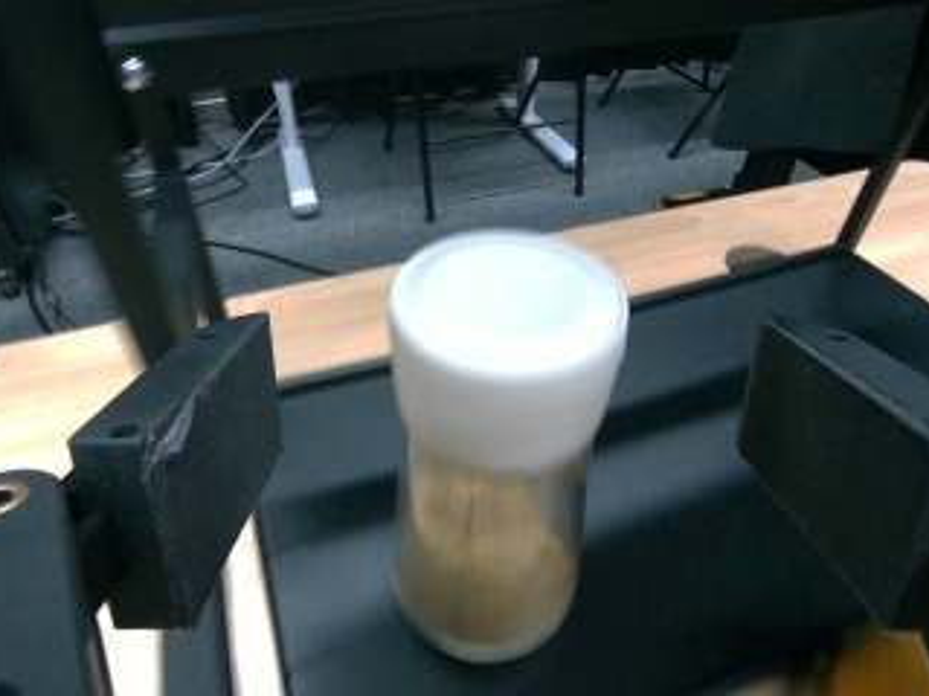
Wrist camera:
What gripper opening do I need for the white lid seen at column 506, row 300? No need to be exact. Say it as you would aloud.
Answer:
Two inches
